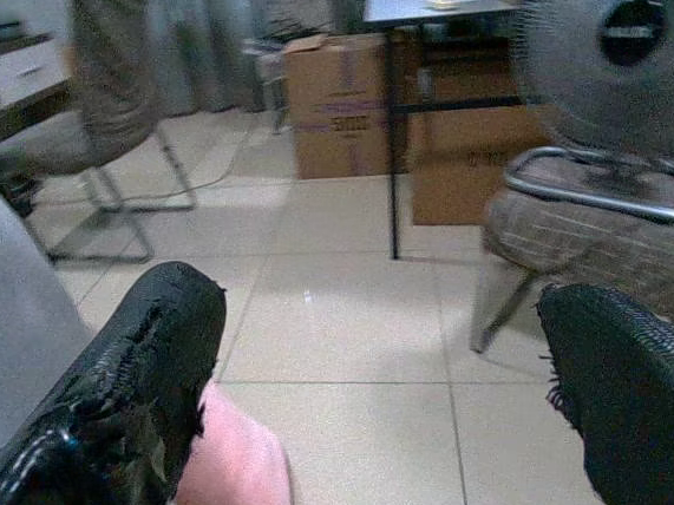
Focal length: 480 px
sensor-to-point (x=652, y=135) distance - 78.3 centimeters
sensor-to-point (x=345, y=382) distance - 107.5 centimeters
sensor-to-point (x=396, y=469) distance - 89.4 centimeters
